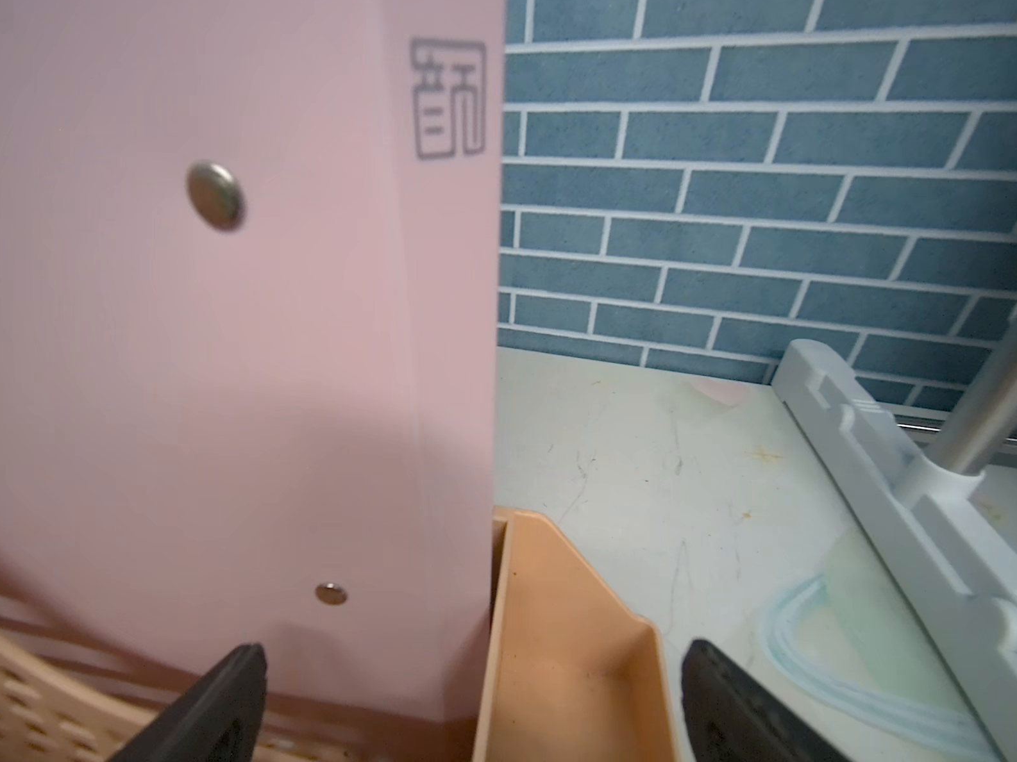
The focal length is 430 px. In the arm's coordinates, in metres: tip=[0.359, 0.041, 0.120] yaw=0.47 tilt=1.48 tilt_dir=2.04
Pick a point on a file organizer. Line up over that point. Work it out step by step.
File organizer: at (570, 633)
Where the gripper would land: (469, 708)
Error right in the picture ≈ 0.045 m
Error up in the picture ≈ 0.056 m
Picture right, in the arm's axes = (cos(yaw), sin(yaw)) = (cos(0.47), sin(0.47)) = (0.892, 0.453)
Picture up, in the arm's axes = (-sin(yaw), cos(yaw)) = (-0.453, 0.892)
Move = error right × picture right + error up × picture up = 0.045 × (0.892, 0.453) + 0.056 × (-0.453, 0.892) = (0.015, 0.070) m
New position = tip + move = (0.359, 0.041) + (0.015, 0.070) = (0.374, 0.111) m
Distance to move = √(0.015² + 0.070²) = 0.072 m
Lined up before moving (within 0.02 m)? 0.072 ≥ 0.02, so no
